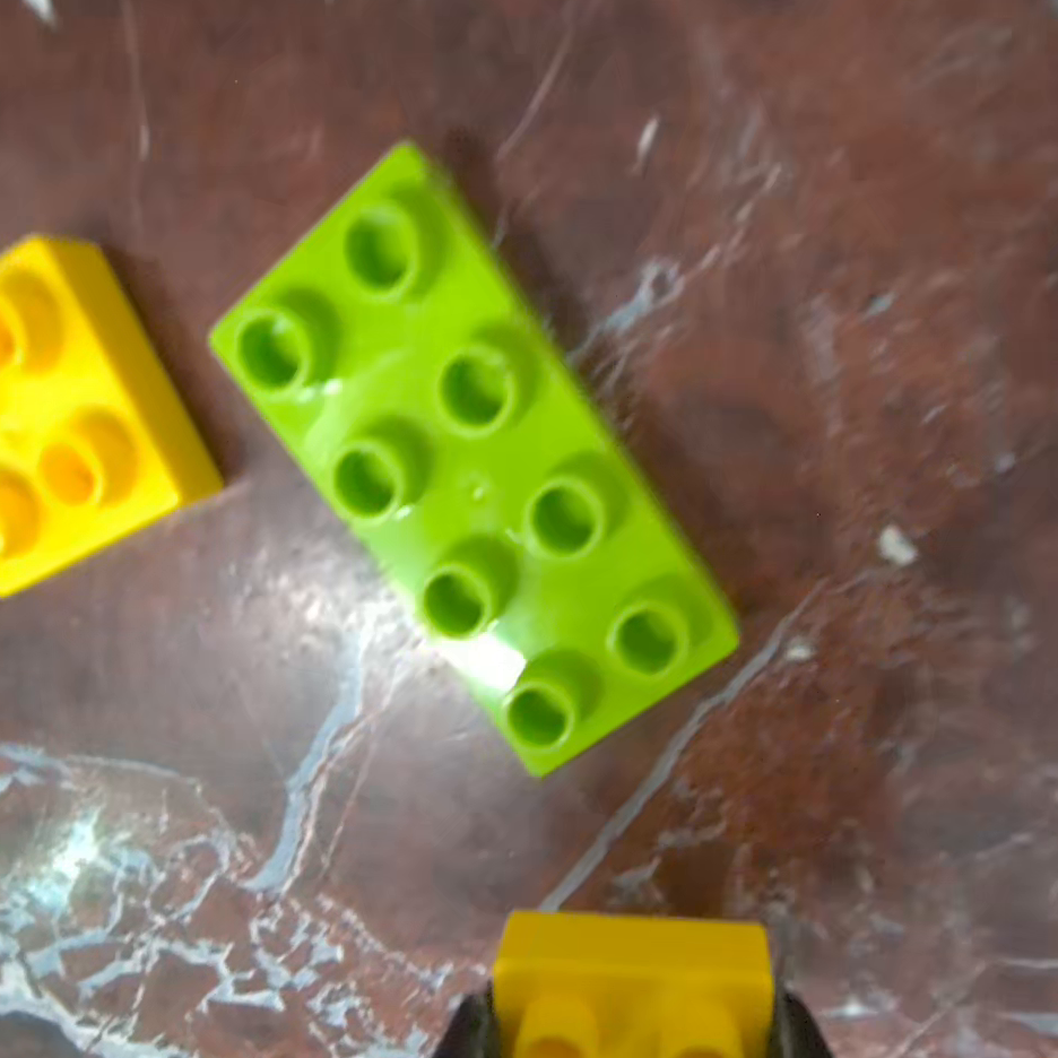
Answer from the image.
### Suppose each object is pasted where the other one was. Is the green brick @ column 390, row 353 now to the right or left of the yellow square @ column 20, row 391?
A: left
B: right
A

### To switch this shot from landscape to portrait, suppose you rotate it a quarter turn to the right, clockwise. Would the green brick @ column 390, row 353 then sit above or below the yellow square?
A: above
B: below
B

